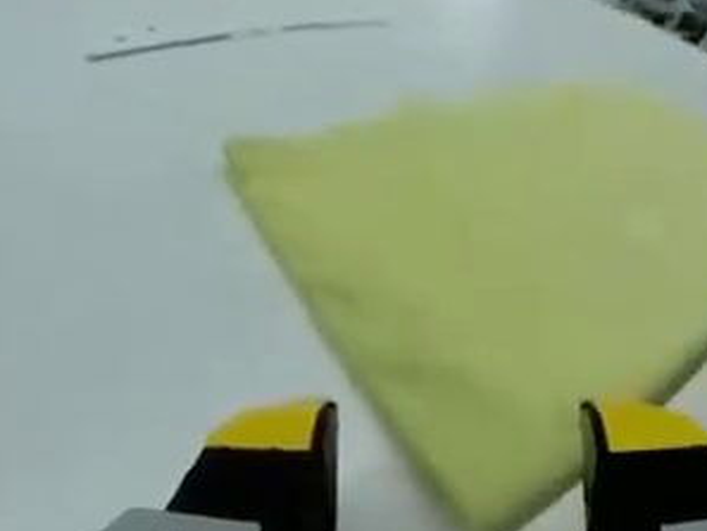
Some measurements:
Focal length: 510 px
Of the thin line marking @ (x=234, y=36) and the yellow folded cloth @ (x=520, y=246), the one sitting further away is the thin line marking.
From the viewpoint of this photo, the spot at pixel (x=389, y=477) is 145 millimetres away.
In this photo, of the spot at pixel (x=389, y=55) and the spot at pixel (x=86, y=429), the one closer to the camera is the spot at pixel (x=86, y=429).
Of the spot at pixel (x=662, y=289) and the spot at pixel (x=232, y=436), the one sitting further away is the spot at pixel (x=662, y=289).
Measured from the camera, the farther of the spot at pixel (x=258, y=394) and the spot at pixel (x=460, y=129) is the spot at pixel (x=460, y=129).
distance from the thin line marking @ (x=234, y=36) to the yellow folded cloth @ (x=520, y=246) is roughly 305 millimetres
